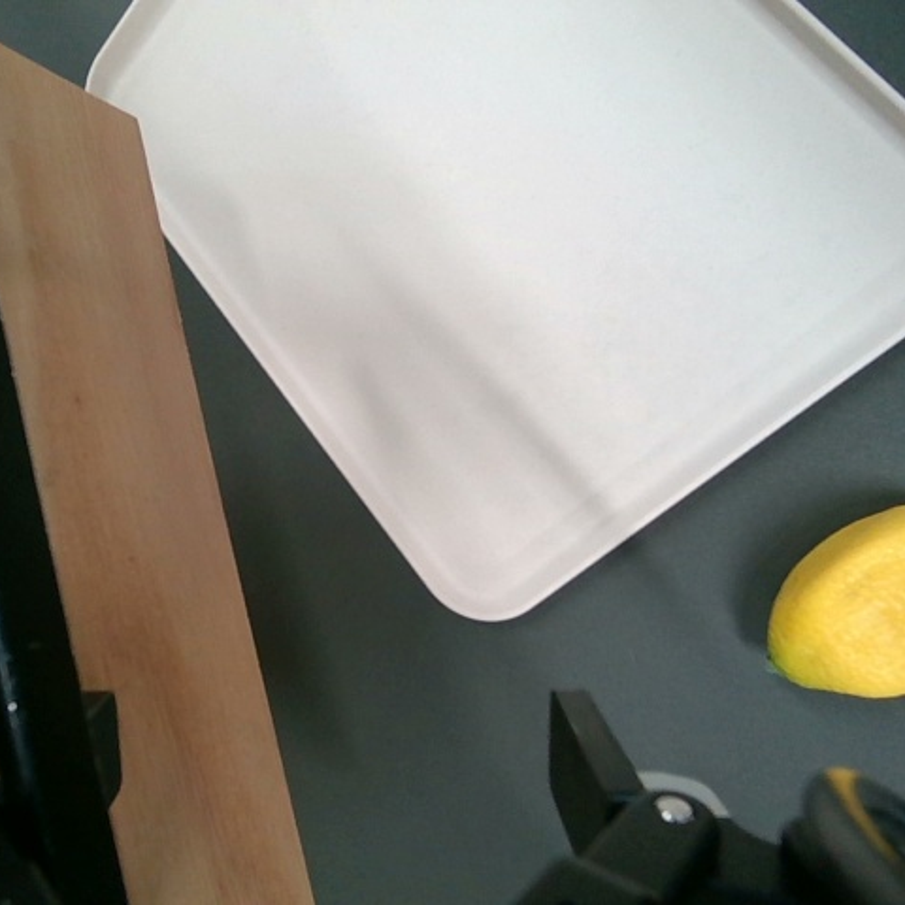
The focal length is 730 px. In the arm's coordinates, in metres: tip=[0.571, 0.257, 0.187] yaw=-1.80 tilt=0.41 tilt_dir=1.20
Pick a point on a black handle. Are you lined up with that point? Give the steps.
Black handle: pixel (53, 811)
Where the gripper would land: (530, 533)
Gap right in the picture ≈ -0.017 m
Gap up in the picture ≈ 0.002 m
Picture right, in the arm's axes = (cos(yaw), sin(yaw)) = (cos(-1.80), sin(-1.80)) = (-0.227, -0.974)
Picture up, in the arm's axes = (-sin(yaw), cos(yaw)) = (0.974, -0.227)
Move = gap right * picture right + gap up * picture up = -0.017 * (-0.227, -0.974) + 0.002 * (0.974, -0.227) = (0.006, 0.016) m
Target = tip + move = (0.571, 0.257) + (0.006, 0.016) = (0.577, 0.273) m
Distance to move = sqrt(0.006^2 + 0.016^2) = 0.017 m
Lined up (within 0.02 m)? 0.017 < 0.02, so yes
